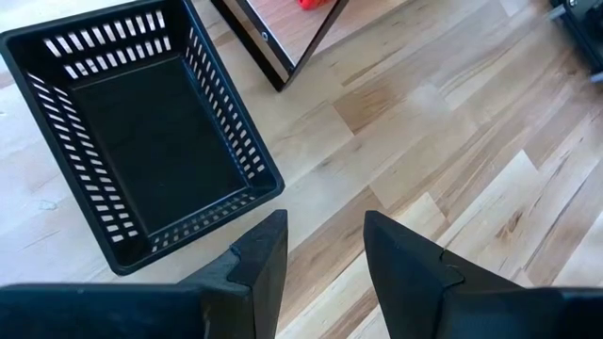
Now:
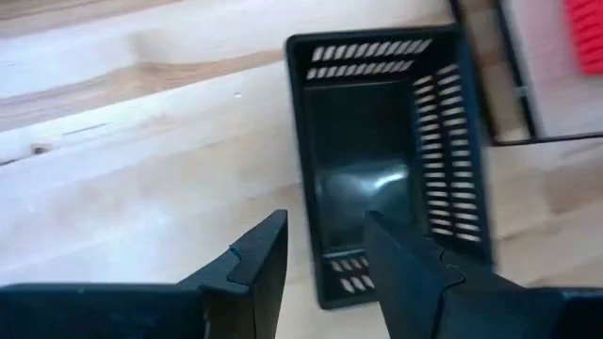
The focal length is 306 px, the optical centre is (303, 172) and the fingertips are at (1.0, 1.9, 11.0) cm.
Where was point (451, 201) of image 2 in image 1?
[246, 151]
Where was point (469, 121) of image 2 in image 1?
[221, 78]
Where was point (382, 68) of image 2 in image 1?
[144, 50]
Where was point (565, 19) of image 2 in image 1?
out of view
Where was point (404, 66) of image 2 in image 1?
[165, 44]
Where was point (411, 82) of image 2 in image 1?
[183, 58]
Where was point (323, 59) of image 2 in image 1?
[67, 53]
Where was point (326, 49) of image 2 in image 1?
[55, 41]
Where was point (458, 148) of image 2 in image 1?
[228, 103]
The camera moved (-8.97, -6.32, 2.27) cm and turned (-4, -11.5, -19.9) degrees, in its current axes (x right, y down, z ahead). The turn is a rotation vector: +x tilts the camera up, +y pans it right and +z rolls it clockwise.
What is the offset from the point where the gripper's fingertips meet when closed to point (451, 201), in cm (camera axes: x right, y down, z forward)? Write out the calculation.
In image 1: (246, 151)
Lens distortion: small
Without the rotation = (246, 151) rotated by (4, 11.5, 19.9) degrees = (321, 123)
Parallax in x = 321 - 451 = -130 px
Pixels from centre = 321 - 303 = 18 px
Depth = (focal length * move right - pixels from centre * move ahead) / parallax = (306 * (-8.97) - 18 * 2.27) / (-130) = (-2744.82 - 40.86) / (-130) = -2785.68 / (-130) = 21.4 cm
Right of the camera = (x - centre x) * depth / focal length = (451 - 303) * 21.4 / 306 = 10.4 cm
Down from the camera = (y - centre y) * depth / focal length = (201 - 172) * 21.4 / 306 = 2.0 cm
From the fingertips = (right, down, depth) - fingertips = (10.4, 2.0, 21.4) - (1.0, 1.9, 11.0) = (9.4, 0.1, 10.4) cm
Would closing now pinch that exact spot? no
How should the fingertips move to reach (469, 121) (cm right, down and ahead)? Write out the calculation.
In image 1: (221, 78)
Lens distortion: small
Without the rotation = (221, 78) rotated by (4, 11.5, 19.9) degrees = (322, 45)
Parallax in x = 322 - 469 = -147 px
Pixels from centre = 322 - 303 = 19 px
Depth = (focal length * move right - pixels from centre * move ahead) / parallax = (306 * (-8.97) - 19 * 2.27) / (-147) = (-2744.82 - 43.13) / (-147) = -2787.95 / (-147) = 19.0 cm
Right of the camera = (x - centre x) * depth / focal length = (469 - 303) * 19.0 / 306 = 10.3 cm
Down from the camera = (y - centre y) * depth / focal length = (121 - 172) * 19.0 / 306 = -3.2 cm
From the fingertips = (right, down, depth) - fingertips = (10.3, -3.2, 19.0) - (1.0, 1.9, 11.0) = (9.3, -5.1, 8.0) cm
Would closing now pinch that exact spot? no
